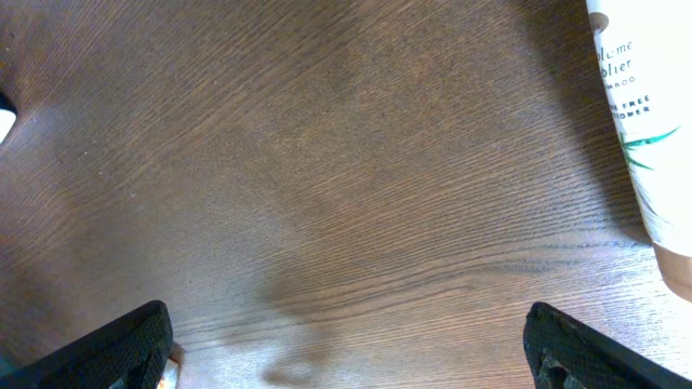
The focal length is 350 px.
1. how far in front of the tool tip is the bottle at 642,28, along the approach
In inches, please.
2.4 in
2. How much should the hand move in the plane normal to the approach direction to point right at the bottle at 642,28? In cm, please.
10.2 cm to the right, 7.3 cm up
